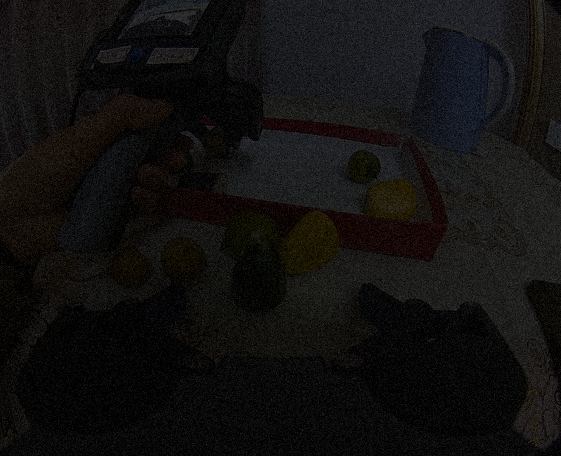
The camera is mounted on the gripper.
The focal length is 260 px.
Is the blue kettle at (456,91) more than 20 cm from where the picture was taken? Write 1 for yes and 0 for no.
1
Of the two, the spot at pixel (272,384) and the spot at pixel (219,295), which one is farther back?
the spot at pixel (219,295)
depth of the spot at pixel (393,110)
approx. 55 cm
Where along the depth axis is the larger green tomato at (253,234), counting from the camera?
approx. 16 cm
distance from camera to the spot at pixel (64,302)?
approx. 13 cm
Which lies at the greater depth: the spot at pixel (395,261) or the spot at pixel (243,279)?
the spot at pixel (395,261)
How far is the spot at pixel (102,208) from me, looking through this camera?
approx. 11 cm
